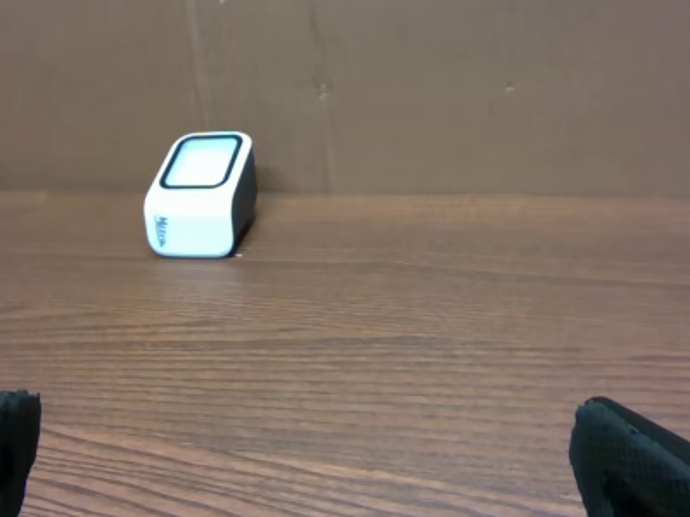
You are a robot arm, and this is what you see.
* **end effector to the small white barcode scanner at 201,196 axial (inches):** 16.2
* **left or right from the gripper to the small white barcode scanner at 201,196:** left
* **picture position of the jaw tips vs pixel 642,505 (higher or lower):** higher
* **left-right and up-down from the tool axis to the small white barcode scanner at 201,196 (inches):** left by 4.0, down by 5.0
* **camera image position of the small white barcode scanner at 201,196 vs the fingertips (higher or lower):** higher
